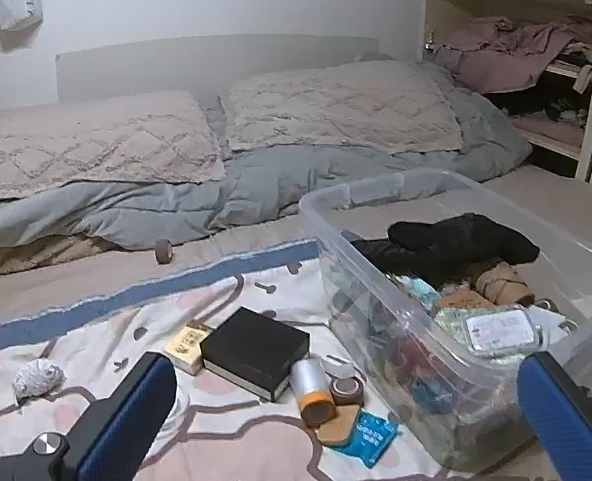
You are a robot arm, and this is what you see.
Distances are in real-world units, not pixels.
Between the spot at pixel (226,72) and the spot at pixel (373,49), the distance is 600 millimetres.
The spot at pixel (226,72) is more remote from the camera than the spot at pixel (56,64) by 255 millimetres.
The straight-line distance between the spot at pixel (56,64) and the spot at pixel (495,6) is 1625 millimetres.
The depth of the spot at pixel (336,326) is 576 millimetres.
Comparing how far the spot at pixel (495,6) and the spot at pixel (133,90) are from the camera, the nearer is the spot at pixel (133,90).
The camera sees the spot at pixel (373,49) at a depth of 1460 millimetres.
